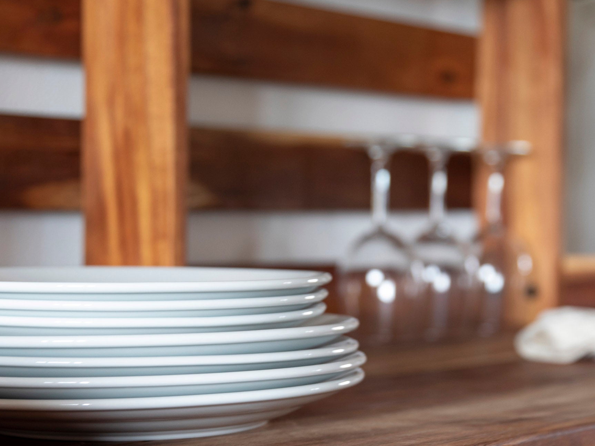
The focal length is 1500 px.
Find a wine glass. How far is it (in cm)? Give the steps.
Pixel: (380, 265)
Endpoints: (379, 141), (380, 342)
Apparent size = sqrt((380 - 379)**2 + (342 - 141)**2) = 201 px
Real size ~ 19.1 cm
Distance from the camera = focal length * real size / apparent size = 1500 * 19.1 / 201 = 142.5 cm
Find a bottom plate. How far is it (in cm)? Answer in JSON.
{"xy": [127, 411], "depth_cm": 79.2}
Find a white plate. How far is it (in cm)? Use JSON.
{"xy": [118, 382], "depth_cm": 78.6}
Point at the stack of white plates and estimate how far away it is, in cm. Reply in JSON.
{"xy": [118, 350], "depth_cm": 80.4}
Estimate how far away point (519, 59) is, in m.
1.631
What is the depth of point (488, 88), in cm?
167.1
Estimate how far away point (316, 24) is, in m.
1.499
